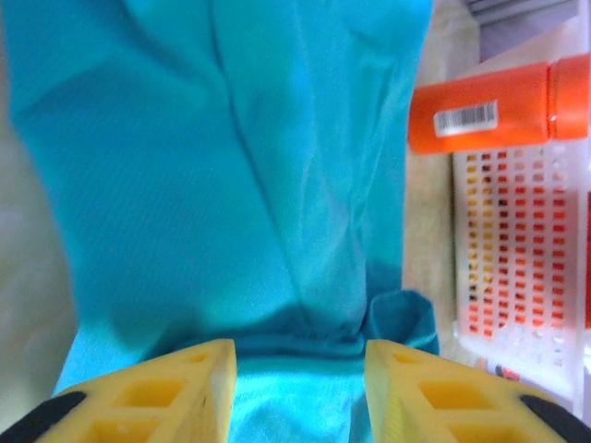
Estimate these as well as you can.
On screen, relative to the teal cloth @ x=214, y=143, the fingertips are lower.
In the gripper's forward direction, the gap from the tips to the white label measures 17.7 centimeters.
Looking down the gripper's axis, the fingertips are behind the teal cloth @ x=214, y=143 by 4.7 centimeters.
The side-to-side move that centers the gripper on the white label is 11.8 centimeters right.
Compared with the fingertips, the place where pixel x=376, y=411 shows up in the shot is lower.
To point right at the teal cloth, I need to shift 2.9 centimeters left and 3.7 centimeters up.
